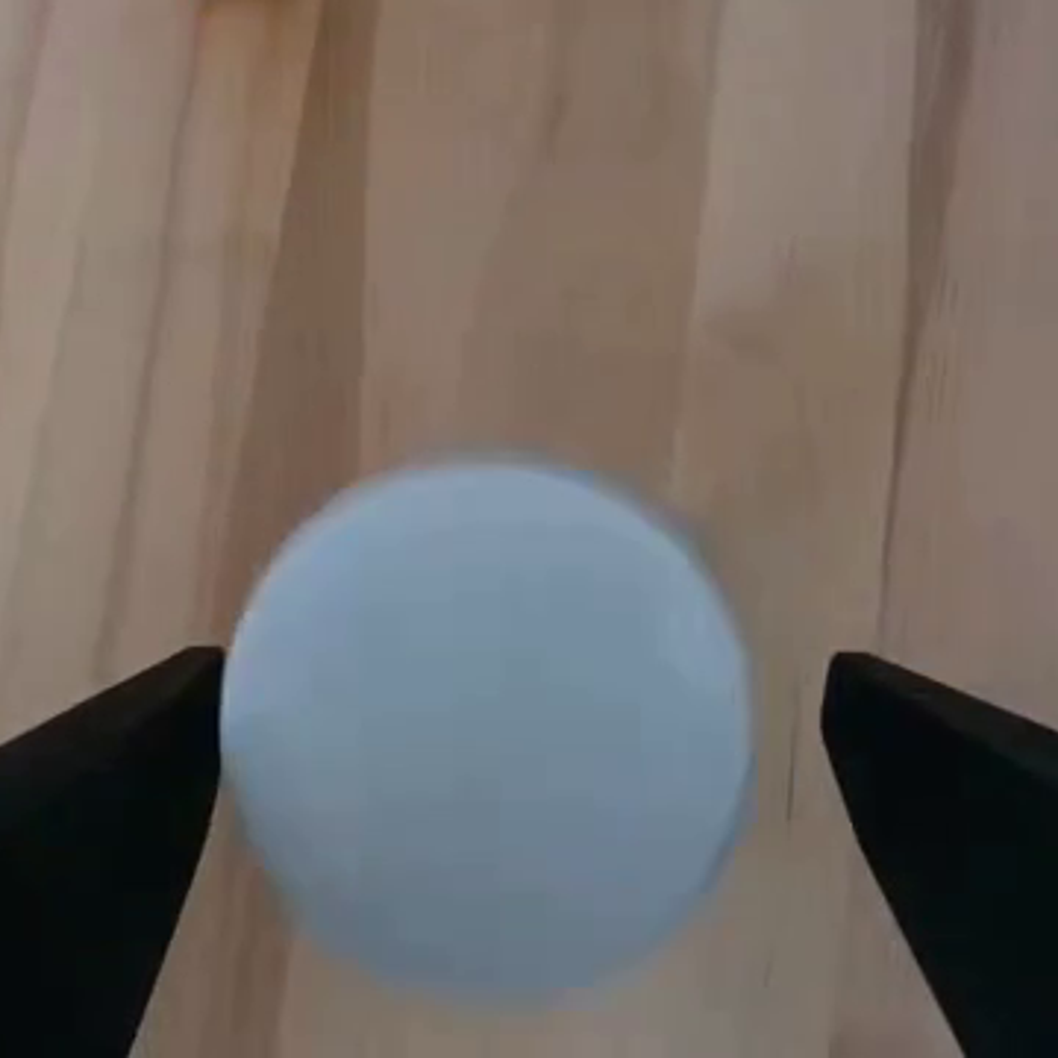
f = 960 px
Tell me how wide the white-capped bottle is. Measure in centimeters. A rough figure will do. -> 5 cm, roughly.
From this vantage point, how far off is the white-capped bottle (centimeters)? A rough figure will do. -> I'd estimate 8 cm.
